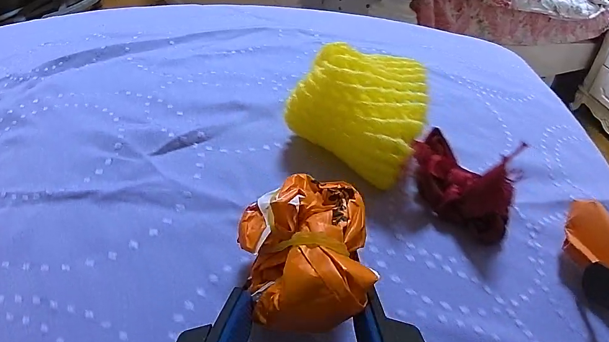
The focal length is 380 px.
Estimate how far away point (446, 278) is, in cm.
15.5
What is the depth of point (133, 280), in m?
0.139
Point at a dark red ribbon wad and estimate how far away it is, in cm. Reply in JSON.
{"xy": [473, 201], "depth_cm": 15.8}
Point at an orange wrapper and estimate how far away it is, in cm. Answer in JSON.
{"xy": [304, 231], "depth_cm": 11.1}
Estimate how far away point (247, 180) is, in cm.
18.2
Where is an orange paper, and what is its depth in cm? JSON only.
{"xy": [593, 236], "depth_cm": 15.1}
